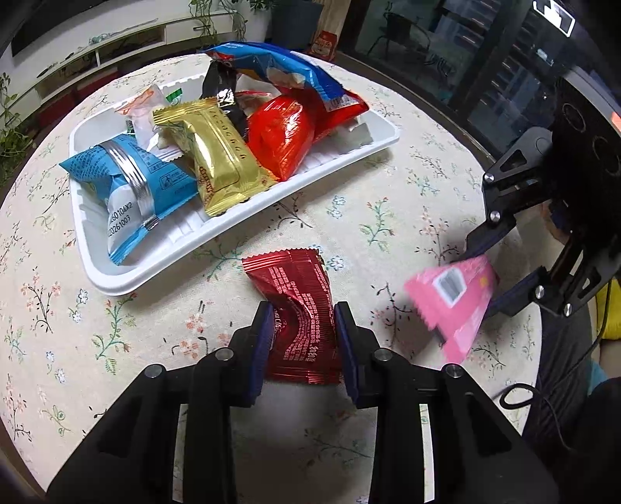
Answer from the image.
Q1. Identify the one closer to the camera: the spot at (x=373, y=289) or the spot at (x=463, y=90).
A1. The spot at (x=373, y=289)

Q2. Tell me the distance from the viewpoint to the spot at (x=296, y=157).
A2. Approximately 17.0 cm

Q3. Is the separation between the spot at (x=435, y=183) and the camera under 11 cm? Yes or no?
A3. No

Q4. Does the spot at (x=286, y=125) fall at a range of less than 10 cm from the camera? Yes or no?
A4. No

Q5. camera to the spot at (x=260, y=328) distance pls
A5. Approximately 9.5 cm

